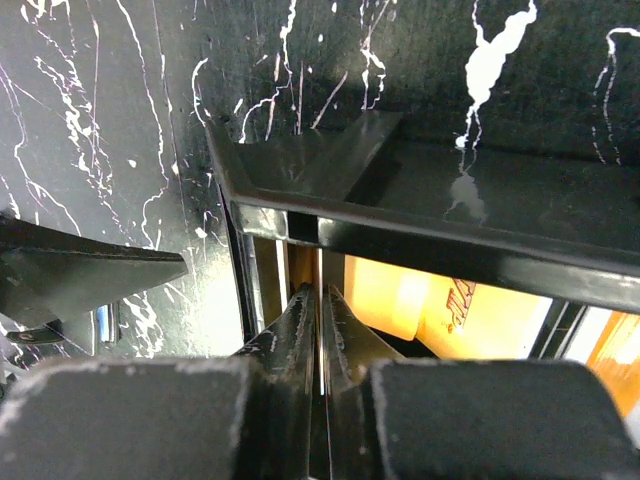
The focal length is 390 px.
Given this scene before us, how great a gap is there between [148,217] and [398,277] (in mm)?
143

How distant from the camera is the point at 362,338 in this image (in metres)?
0.09

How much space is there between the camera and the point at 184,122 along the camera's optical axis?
17.4 cm

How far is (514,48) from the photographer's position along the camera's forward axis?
0.384 feet

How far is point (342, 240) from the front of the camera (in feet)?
0.28

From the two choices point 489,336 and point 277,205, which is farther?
point 489,336

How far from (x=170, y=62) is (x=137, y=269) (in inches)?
3.62

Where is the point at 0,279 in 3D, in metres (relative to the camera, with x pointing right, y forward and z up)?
(-0.125, 0.149, -0.014)

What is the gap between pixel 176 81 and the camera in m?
0.16

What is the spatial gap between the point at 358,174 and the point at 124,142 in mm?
146

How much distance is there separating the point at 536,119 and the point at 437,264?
3.11 inches

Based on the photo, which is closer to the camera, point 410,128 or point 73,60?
point 410,128

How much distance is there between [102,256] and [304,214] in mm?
122

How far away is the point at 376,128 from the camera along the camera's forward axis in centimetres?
12.9

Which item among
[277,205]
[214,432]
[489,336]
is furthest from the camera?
[489,336]

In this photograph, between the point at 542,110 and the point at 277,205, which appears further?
the point at 542,110

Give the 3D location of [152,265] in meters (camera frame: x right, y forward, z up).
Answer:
(-0.081, 0.184, -0.010)

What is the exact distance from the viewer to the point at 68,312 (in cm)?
18.1

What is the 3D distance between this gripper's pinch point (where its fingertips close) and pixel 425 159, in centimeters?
6.2

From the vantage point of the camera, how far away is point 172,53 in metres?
0.16

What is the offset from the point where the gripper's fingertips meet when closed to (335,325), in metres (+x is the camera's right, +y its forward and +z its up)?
(0.005, -0.048, -0.002)

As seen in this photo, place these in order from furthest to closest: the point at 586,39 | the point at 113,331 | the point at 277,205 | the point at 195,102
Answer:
the point at 113,331 → the point at 195,102 → the point at 586,39 → the point at 277,205

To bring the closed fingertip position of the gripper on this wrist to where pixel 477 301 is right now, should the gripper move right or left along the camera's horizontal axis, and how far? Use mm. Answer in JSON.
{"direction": "right", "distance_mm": 57}

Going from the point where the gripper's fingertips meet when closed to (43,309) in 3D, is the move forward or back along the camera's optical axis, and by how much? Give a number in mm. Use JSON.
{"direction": "forward", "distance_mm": 22}

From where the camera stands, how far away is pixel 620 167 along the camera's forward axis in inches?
4.84

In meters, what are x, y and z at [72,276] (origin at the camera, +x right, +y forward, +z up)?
(-0.106, 0.164, -0.014)

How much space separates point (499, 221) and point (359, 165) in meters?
0.04
